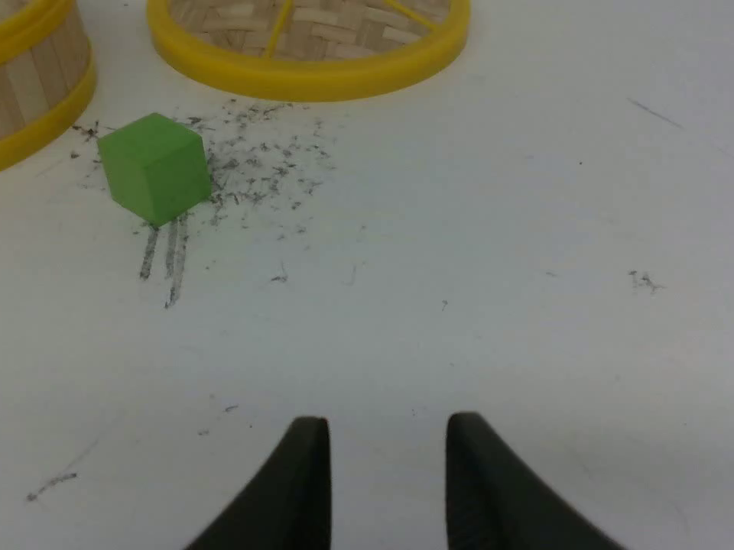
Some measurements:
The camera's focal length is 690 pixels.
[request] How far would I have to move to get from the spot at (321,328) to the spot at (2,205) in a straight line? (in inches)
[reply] roughly 6.3 in
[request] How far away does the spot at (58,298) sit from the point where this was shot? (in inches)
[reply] roughly 10.4 in
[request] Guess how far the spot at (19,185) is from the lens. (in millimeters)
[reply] roughly 315 mm
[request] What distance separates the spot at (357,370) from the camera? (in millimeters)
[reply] roughly 244 mm
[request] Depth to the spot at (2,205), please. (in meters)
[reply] roughly 0.305 m
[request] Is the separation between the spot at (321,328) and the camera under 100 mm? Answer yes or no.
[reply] no
